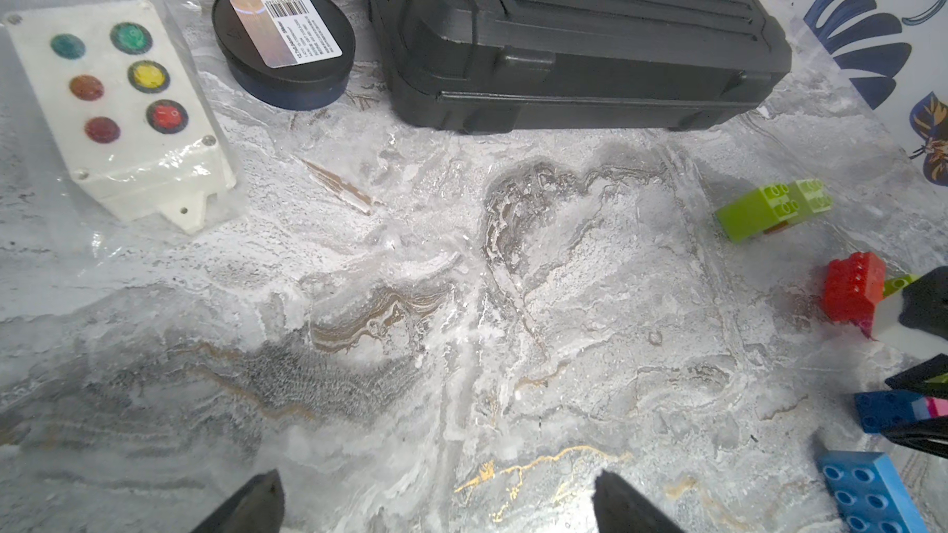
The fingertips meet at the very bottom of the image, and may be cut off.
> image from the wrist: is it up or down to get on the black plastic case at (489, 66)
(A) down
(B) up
B
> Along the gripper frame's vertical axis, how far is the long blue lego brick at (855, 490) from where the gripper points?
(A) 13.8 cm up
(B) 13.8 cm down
B
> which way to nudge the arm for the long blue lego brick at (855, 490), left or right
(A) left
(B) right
B
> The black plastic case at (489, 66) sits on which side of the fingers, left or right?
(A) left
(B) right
B
